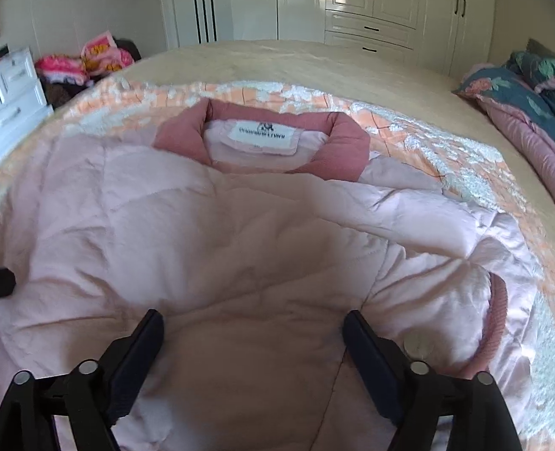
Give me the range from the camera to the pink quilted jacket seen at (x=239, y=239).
11.8 cm from the camera.
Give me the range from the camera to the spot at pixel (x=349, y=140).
24.3 cm from the camera.
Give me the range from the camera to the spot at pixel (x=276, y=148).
26.1 cm from the camera.
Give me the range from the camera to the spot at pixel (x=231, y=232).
12.0 cm from the camera.
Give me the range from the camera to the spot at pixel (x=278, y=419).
7.3 cm from the camera.
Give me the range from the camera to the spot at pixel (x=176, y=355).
8.5 cm from the camera.
